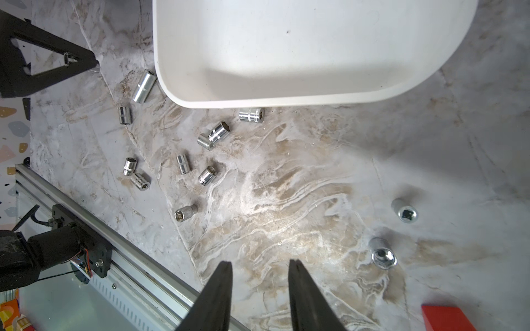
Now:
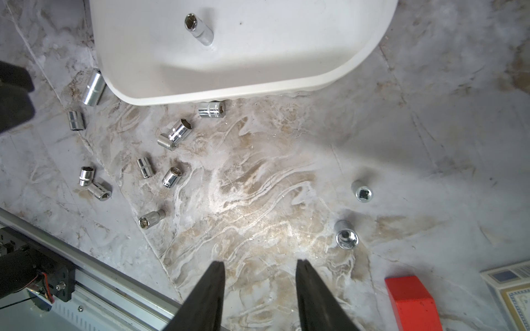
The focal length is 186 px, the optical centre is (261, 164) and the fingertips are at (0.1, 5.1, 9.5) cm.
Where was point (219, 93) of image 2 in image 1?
[259, 102]
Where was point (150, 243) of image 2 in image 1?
[181, 235]
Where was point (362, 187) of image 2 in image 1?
[406, 207]
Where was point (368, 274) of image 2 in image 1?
[402, 297]
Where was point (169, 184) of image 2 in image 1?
[205, 182]
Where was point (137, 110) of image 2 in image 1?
[180, 110]
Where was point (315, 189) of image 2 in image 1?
[352, 202]
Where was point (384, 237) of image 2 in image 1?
[424, 261]
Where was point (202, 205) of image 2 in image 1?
[233, 205]
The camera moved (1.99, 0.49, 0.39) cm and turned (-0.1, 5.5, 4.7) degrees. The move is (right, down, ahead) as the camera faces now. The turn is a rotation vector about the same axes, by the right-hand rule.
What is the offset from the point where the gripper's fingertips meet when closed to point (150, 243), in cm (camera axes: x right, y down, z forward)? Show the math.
In image 1: (181, 235)
Lens distortion: small
Corrected for the turn = (181, 235) rotated by (0.1, -5.5, -4.7) degrees = (165, 245)
Parallax in x = 165 − 150 = 15 px
Pixels from centre = 165 − 261 = -96 px
Depth = (focal length × move right − pixels from centre × move ahead) ÷ parallax = (186 × 1.99 − (-96) × 0.39) ÷ 15 = (370.14 − (-37.44)) ÷ 15 = 407.58 ÷ 15 = 27.2 cm
Right of the camera ≈ -16.3 cm
Down from the camera ≈ 10.8 cm
Offset = (right, down, depth) − fingertips = (-16.3, 10.8, 27.2) − (0.1, 5.1, 9.5) = (-16.4, 5.7, 17.7) cm
Is that point where the fingertips would close? no
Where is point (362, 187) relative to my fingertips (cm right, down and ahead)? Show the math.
In image 1: (406, 207)
Lens distortion: small
Corrected for the turn = (406, 207) rotated by (0.1, -5.5, -4.7) degrees = (382, 193)
Parallax in x = 382 − 362 = 20 px
Pixels from centre = 382 − 261 = 121 px
Depth = (focal length × move right − pixels from centre × move ahead) ÷ parallax = (186 × 1.99 − 121 × 0.39) ÷ 20 = (370.14 − 47.19) ÷ 20 = 322.95 ÷ 20 = 16.1 cm
Right of the camera ≈ 8.8 cm
Down from the camera ≈ 1.8 cm
Offset = (right, down, depth) − fingertips = (8.8, 1.8, 16.1) − (0.1, 5.1, 9.5) = (8.7, -3.3, 6.6) cm
Is that point where the fingertips would close? no
